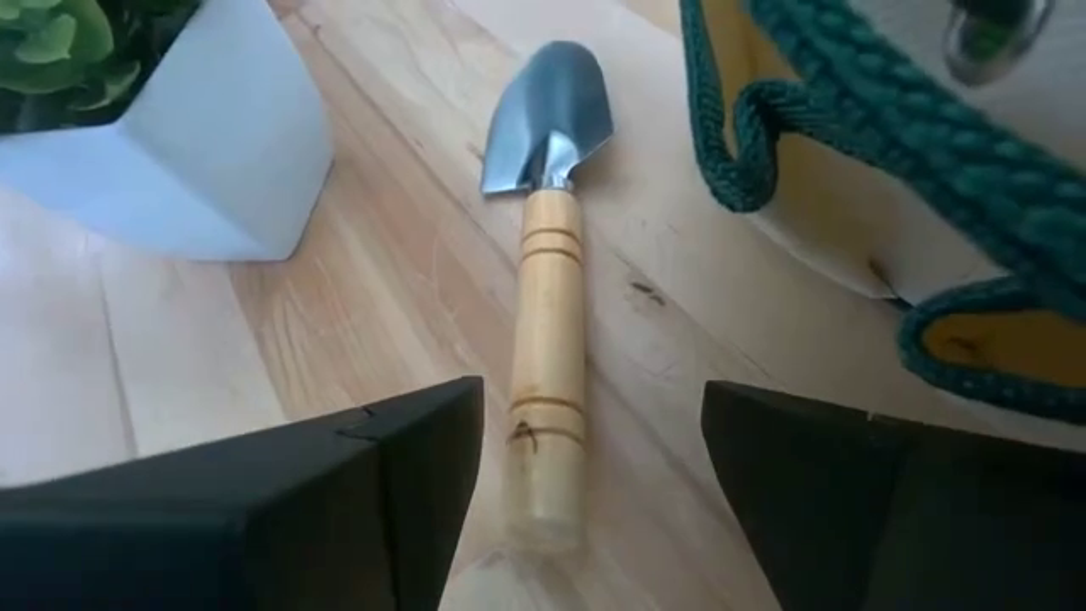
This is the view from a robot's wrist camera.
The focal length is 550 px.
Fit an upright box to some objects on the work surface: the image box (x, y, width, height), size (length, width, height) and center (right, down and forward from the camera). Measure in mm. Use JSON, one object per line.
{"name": "small garden trowel", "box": [482, 42, 132, 511], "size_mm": [158, 41, 26], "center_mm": [-4, -19, 151]}

